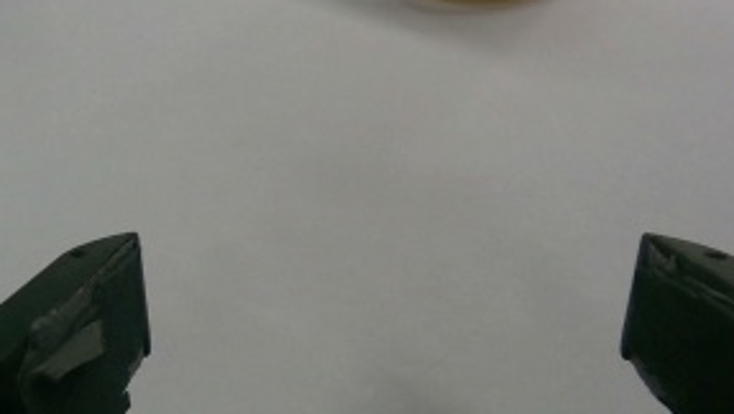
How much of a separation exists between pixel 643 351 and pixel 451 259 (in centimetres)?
8.2

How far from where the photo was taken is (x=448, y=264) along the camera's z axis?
167 millimetres

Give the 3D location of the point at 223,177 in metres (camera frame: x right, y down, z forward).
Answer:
(-0.049, -0.010, 0.189)

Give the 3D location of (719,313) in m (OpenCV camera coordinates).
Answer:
(0.046, 0.014, 0.075)

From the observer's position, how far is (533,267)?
16.6 cm

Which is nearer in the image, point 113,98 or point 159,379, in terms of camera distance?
point 159,379

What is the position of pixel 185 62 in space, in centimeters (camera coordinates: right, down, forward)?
(-7.5, -6.0, 22.9)

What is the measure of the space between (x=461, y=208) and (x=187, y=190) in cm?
9.1

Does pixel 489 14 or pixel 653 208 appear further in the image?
pixel 489 14

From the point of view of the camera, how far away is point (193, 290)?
0.526 ft

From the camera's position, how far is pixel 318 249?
6.69 inches

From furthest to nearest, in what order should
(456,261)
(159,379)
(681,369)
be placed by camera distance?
(456,261), (159,379), (681,369)

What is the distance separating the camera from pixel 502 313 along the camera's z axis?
156 millimetres

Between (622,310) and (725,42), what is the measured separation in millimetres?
142

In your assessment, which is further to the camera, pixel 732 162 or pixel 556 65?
pixel 556 65

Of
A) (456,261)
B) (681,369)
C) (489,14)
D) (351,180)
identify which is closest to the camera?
(681,369)

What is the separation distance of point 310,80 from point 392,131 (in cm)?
4.3

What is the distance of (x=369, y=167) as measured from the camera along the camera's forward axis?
0.191 metres

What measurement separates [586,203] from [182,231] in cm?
12.9

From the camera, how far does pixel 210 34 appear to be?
0.240m

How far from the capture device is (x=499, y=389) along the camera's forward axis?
0.143 m

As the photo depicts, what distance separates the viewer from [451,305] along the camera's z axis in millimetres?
158

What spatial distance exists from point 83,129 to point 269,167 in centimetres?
7.6
